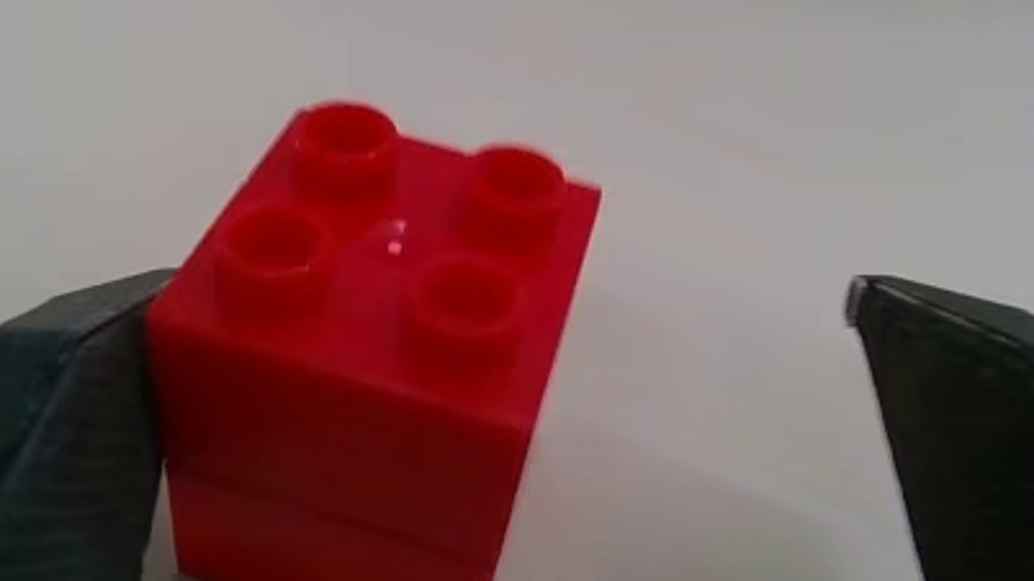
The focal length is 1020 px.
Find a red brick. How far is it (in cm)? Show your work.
Location: (376, 376)
Endpoints: (149, 312), (536, 420)
Size in the image = √((536 − 149)² + (420 − 312)²) = 402 px
Physical size ≈ 3.1 cm
Distance = focal length × physical size / size in the image = 1020 × 3.1 / 402 = 7.9 cm
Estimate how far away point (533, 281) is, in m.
0.087
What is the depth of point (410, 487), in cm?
8.2
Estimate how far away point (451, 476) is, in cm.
8.0
